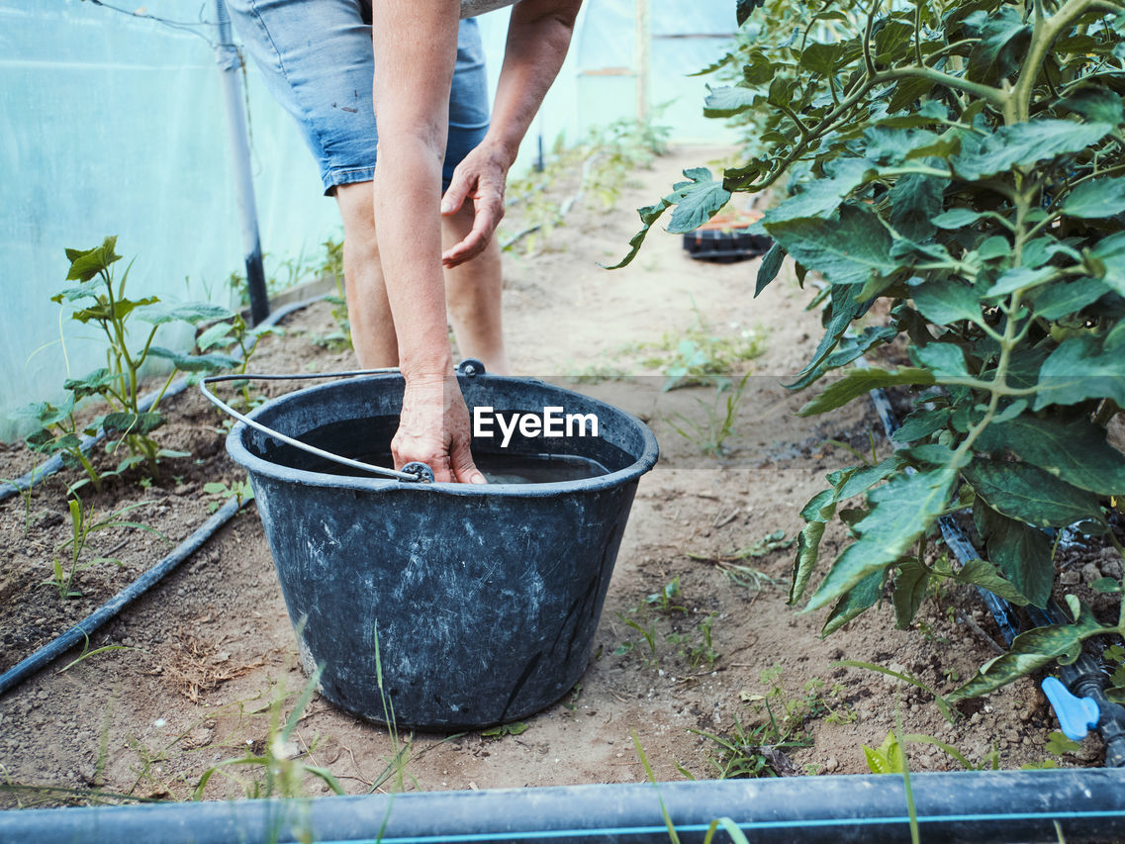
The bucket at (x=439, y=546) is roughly 31 centimetres across.
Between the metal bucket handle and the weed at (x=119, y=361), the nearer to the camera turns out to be the metal bucket handle.
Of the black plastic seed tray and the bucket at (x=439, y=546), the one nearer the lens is the bucket.
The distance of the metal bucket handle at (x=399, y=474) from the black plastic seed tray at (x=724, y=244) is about 216 centimetres.
